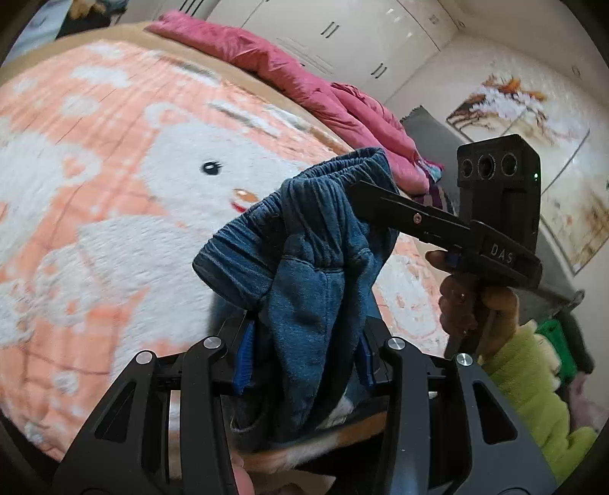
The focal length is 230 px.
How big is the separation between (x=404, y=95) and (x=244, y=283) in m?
3.19

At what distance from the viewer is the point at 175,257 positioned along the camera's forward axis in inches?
7.01

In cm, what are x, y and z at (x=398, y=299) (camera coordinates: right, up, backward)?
(16.5, -9.8, -37.8)

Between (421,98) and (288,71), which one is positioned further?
(421,98)

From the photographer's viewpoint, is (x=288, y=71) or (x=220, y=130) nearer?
(x=220, y=130)

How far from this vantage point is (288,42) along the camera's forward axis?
1840mm

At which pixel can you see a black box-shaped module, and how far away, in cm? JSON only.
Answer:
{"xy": [499, 179], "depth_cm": 12.5}

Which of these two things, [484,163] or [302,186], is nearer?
[302,186]

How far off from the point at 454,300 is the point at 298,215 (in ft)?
0.53

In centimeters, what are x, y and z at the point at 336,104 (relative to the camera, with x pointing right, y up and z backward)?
(15.6, 66.1, -97.7)

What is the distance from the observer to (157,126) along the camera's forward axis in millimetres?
253

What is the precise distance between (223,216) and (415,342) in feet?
1.12

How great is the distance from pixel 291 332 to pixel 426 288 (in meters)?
0.52

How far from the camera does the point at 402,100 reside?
2.34m

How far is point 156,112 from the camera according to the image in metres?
0.27

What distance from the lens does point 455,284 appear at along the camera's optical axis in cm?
16.4

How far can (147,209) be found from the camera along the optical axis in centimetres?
18.4

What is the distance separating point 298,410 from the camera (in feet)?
0.27
